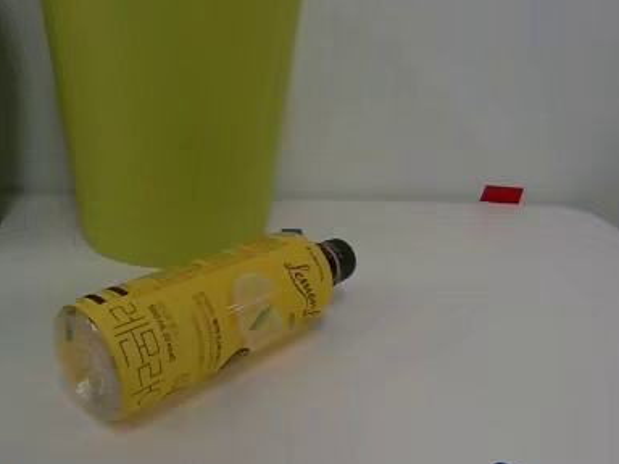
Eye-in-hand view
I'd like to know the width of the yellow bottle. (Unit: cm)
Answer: 5.9 centimetres, roughly.
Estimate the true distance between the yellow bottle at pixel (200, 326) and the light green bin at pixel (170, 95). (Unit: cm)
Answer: Straight line: 17.9 centimetres.
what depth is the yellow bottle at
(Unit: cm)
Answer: Approximately 32.2 centimetres.
